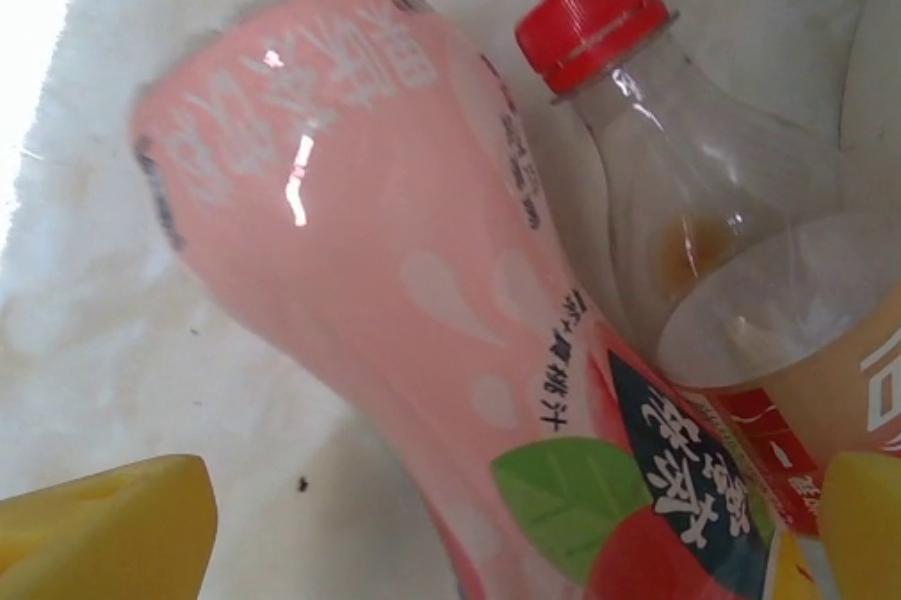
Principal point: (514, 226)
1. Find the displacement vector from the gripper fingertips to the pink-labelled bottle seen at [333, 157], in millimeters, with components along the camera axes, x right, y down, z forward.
(-28, -46, 13)
